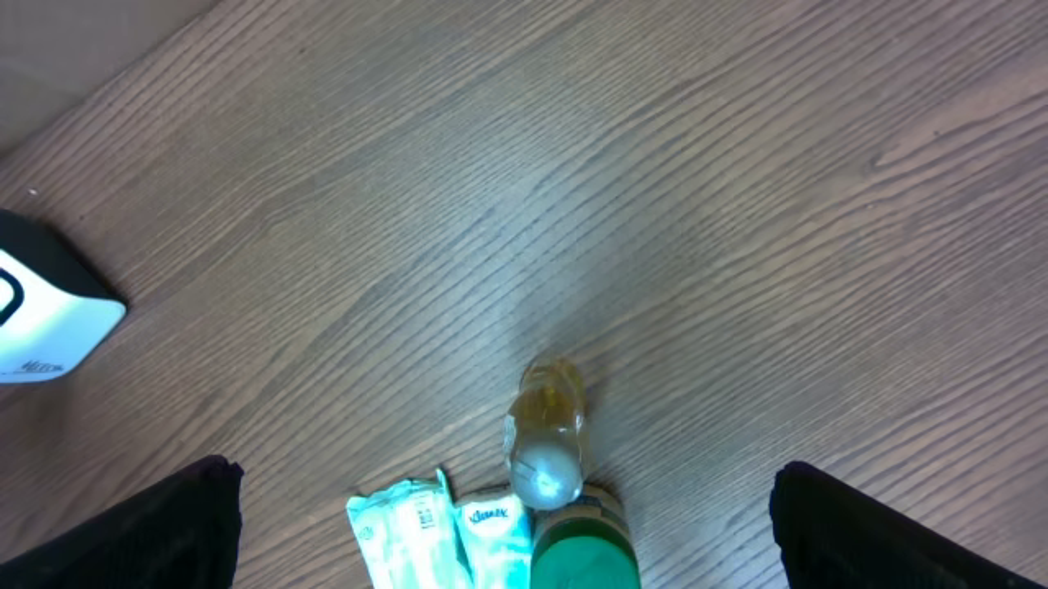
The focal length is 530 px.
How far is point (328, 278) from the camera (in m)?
0.41
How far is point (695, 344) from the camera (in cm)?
38.3
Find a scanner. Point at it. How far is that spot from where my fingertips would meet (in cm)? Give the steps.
Where the fingertips would meet: pixel (518, 487), depth ≈ 9.5 cm
Scanner: pixel (40, 313), depth ≈ 36.4 cm
Forward = object depth − fingertip depth = 36.4 − 9.5 = 26.9 cm
Right of the fingertips ≈ -33.1 cm
Down from the fingertips ≈ -2.0 cm
Distance = √(forward² + right² + down²) = √(26.9² + (-33.1)² + (-2.0)²) = 42.7 cm
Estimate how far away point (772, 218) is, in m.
0.38
